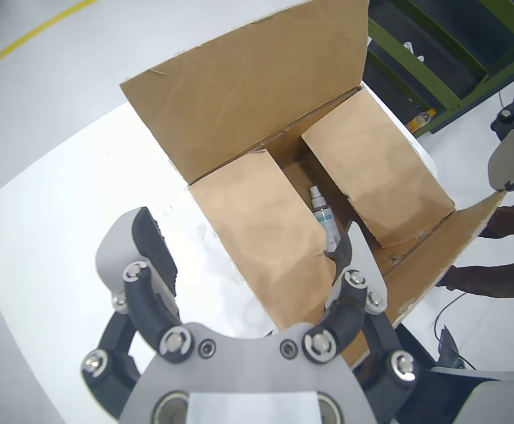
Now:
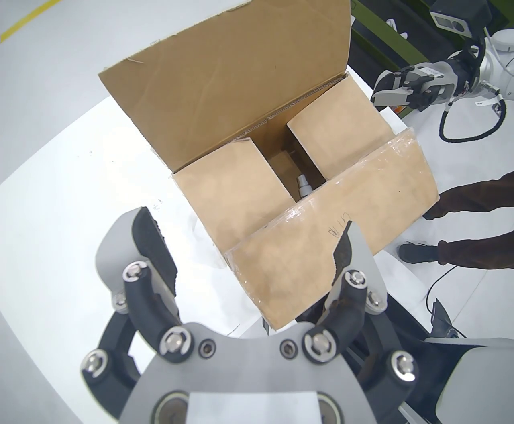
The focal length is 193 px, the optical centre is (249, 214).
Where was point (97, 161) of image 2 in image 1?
[112, 164]
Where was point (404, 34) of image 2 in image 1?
[421, 57]
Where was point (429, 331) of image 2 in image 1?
[436, 360]
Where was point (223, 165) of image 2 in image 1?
[239, 177]
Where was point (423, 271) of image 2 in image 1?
[432, 296]
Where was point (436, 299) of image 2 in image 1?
[444, 326]
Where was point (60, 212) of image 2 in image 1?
[71, 211]
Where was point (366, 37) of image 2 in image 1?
[382, 59]
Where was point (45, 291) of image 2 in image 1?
[48, 289]
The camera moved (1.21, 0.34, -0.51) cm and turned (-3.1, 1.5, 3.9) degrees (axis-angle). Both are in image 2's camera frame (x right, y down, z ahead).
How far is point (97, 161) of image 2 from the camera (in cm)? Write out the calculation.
In image 1: (112, 164)
Lens distortion: too large to triangulate
Estimated depth ≈ 40.0 cm
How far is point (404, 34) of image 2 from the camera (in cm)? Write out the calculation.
In image 1: (421, 57)
Lens distortion: too large to triangulate
Estimated depth ≈ 74.7 cm
